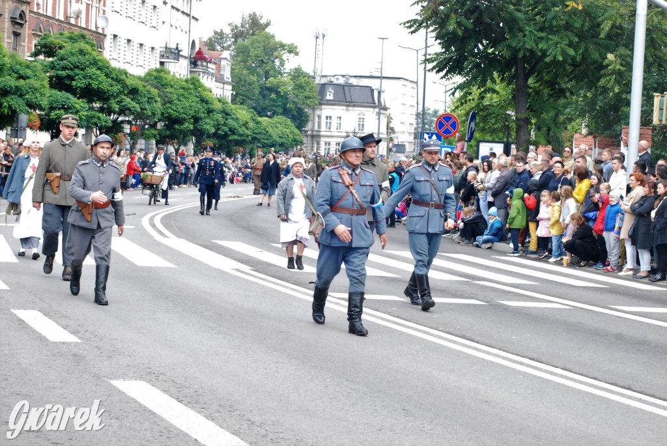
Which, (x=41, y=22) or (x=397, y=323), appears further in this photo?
(x=41, y=22)

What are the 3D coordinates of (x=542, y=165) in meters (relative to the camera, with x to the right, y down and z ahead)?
(4.21, -1.16, 19.44)

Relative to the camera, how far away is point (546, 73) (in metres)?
27.8

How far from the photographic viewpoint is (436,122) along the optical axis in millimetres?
29297

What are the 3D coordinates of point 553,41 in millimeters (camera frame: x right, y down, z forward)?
(5839, -4796, 25516)

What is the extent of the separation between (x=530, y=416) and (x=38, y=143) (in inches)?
406

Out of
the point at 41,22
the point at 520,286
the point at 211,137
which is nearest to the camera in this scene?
the point at 520,286

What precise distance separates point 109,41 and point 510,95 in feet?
147

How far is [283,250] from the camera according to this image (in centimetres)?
1758

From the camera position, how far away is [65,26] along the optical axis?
58500 mm

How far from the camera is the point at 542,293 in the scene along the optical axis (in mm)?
13594

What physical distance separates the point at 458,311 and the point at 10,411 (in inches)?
256

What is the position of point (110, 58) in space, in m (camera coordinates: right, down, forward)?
(-15.77, -11.61, 68.12)

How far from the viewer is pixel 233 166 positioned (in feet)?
223

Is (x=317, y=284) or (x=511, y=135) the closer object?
(x=317, y=284)

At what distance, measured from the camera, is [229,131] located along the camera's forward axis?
7794 cm

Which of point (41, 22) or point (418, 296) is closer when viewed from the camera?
point (418, 296)

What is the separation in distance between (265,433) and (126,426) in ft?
2.65

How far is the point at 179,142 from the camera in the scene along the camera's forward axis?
6431 cm

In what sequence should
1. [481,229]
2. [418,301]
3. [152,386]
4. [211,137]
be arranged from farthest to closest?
1. [211,137]
2. [481,229]
3. [418,301]
4. [152,386]

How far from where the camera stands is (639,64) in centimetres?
1945

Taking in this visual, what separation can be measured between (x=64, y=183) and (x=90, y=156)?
47 cm

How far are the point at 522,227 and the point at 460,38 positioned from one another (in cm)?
886
